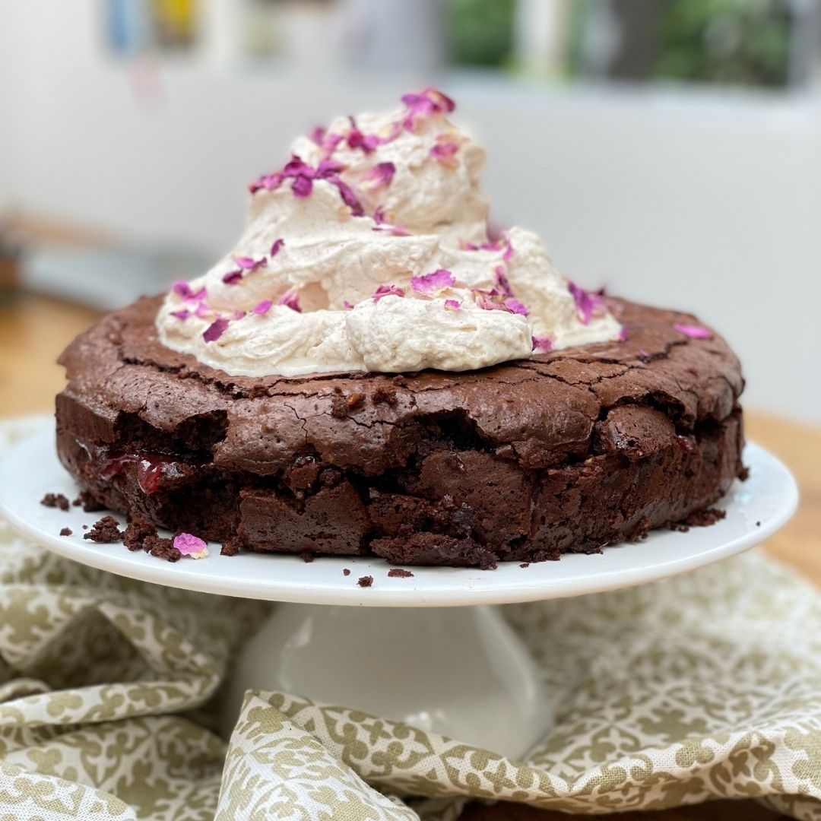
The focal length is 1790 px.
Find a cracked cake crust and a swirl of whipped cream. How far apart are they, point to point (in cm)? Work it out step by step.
Cracked cake crust: pixel (407, 445), depth ≈ 55.8 cm
Swirl of whipped cream: pixel (379, 263), depth ≈ 59.8 cm
Offset in the image plane ≈ 6.1 cm
Depth offset = 59.8 − 55.8 = 4.0 cm
Straight-line distance = √(offset in the image plane² + depth offset²) = √(6.1² + 4.0²) = 7.3 cm
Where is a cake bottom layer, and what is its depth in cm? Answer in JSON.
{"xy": [432, 494], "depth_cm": 56.1}
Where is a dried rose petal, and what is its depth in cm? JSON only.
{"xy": [425, 106], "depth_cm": 64.1}
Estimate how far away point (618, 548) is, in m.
0.576
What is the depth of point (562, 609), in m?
0.734
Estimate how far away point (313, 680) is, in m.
0.623
